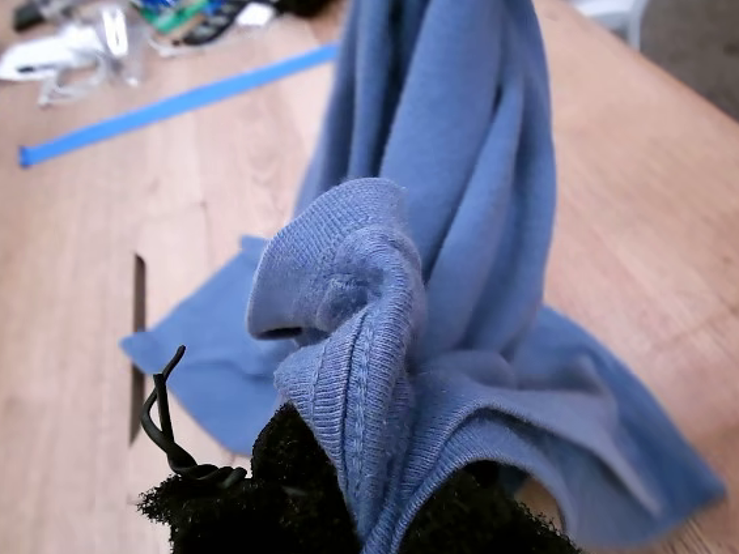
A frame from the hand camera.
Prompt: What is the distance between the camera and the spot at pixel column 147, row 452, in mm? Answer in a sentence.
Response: That's 345 mm.

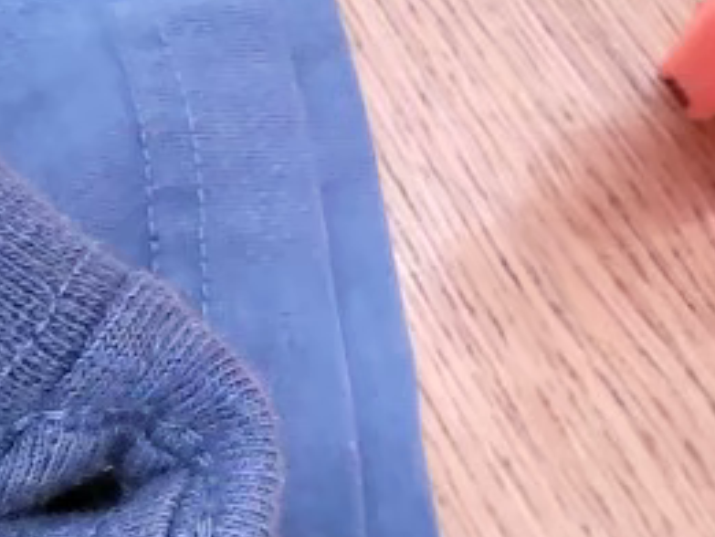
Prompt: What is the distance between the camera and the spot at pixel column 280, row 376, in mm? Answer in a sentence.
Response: That's 108 mm.

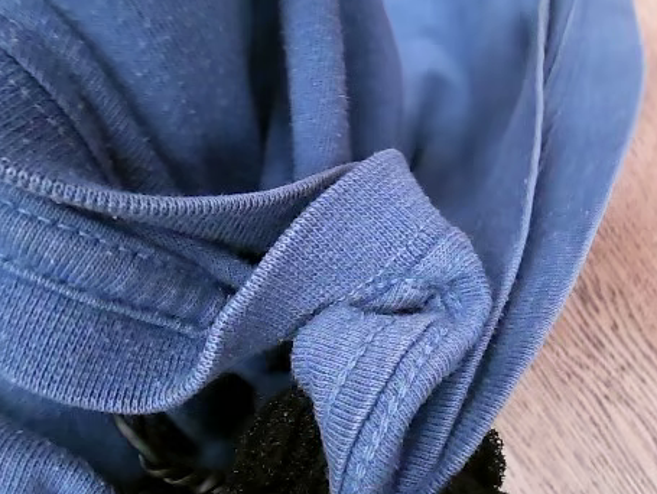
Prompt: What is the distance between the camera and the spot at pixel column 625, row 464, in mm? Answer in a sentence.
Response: That's 197 mm.

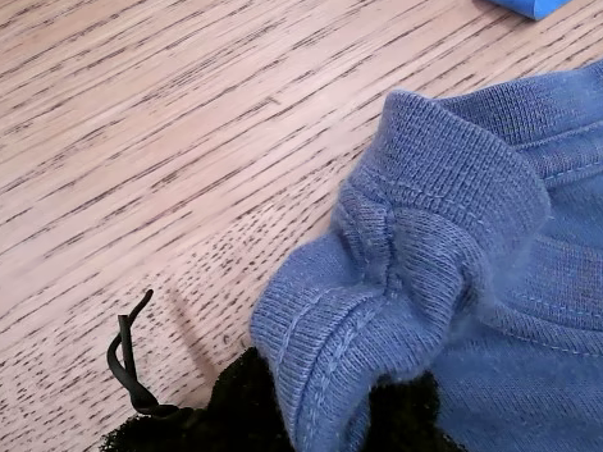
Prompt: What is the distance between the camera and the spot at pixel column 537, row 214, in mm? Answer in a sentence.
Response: That's 75 mm.

